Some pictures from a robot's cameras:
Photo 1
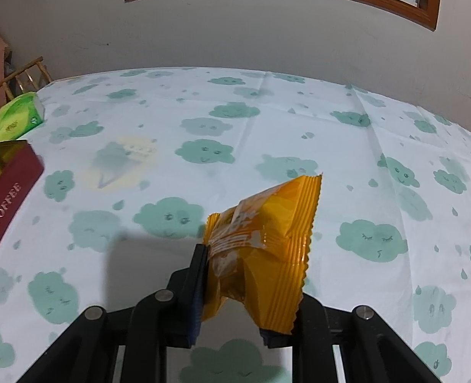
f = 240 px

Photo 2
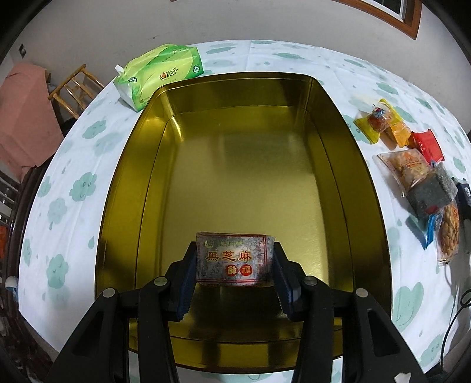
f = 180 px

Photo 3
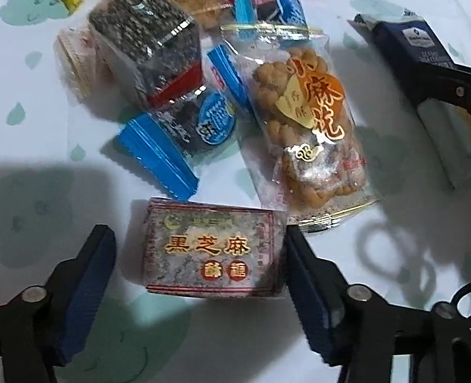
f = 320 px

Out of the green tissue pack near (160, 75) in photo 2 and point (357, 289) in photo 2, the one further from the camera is the green tissue pack near (160, 75) in photo 2.
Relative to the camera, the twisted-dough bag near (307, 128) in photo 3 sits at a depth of 12.7 cm.
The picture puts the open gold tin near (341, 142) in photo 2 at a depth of 12.4 cm.
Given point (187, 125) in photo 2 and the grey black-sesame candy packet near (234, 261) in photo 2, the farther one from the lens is point (187, 125) in photo 2.
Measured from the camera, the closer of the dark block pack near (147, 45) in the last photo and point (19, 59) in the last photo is the dark block pack near (147, 45) in the last photo.
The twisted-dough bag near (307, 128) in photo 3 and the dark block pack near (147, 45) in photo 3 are 7.1 cm apart.
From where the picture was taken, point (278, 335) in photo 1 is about 6.5 cm away.
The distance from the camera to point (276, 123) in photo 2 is 18.4 cm.
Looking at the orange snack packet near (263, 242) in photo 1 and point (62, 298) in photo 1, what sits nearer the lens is the orange snack packet near (263, 242) in photo 1.
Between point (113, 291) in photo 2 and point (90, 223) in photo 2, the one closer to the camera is point (113, 291) in photo 2.
